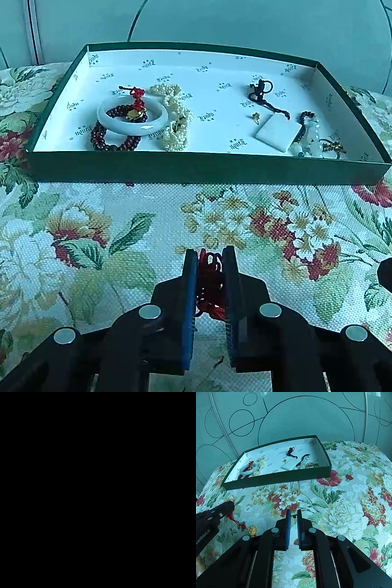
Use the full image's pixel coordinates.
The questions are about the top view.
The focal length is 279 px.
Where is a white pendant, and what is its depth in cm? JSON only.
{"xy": [277, 134], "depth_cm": 27.5}
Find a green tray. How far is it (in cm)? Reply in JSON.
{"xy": [207, 168], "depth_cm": 21.2}
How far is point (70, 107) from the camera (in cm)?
26.8
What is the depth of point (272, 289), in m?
0.18
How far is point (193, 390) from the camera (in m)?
0.13
